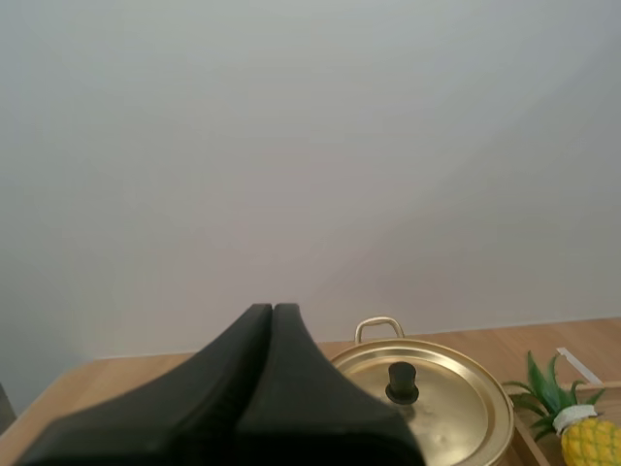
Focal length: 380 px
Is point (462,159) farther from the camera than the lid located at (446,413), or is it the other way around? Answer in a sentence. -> When point (462,159) and the lid located at (446,413) are compared by camera distance, the farther is point (462,159).
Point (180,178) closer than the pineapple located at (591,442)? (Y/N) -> N.
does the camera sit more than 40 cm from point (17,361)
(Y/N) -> Y.
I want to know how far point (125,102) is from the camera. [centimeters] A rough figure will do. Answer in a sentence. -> The camera is separated from point (125,102) by 44 cm.
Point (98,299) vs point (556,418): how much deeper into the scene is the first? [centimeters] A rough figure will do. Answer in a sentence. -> The extra depth of point (98,299) over point (556,418) is 20 cm.
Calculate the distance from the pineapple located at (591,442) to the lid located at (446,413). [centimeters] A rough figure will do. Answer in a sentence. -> The pineapple located at (591,442) and the lid located at (446,413) are 10 cm apart.
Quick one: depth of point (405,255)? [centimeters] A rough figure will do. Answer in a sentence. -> The distance from the camera to point (405,255) is 50 cm.
